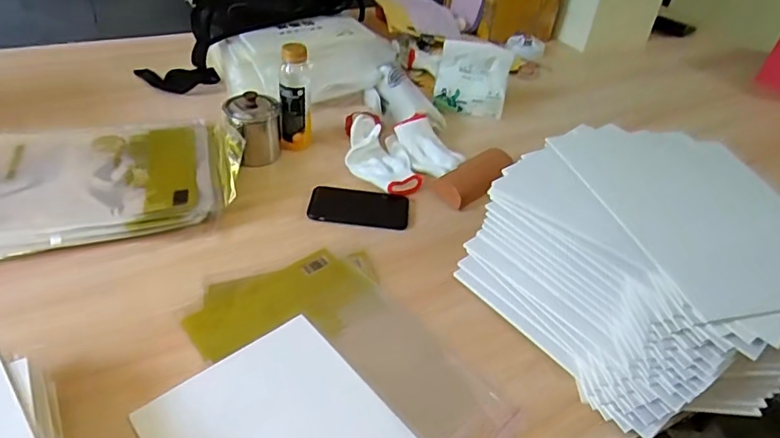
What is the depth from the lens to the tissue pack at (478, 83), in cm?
100.1
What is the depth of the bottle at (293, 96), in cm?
87.4
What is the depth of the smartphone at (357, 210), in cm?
80.5
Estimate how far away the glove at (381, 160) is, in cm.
89.8
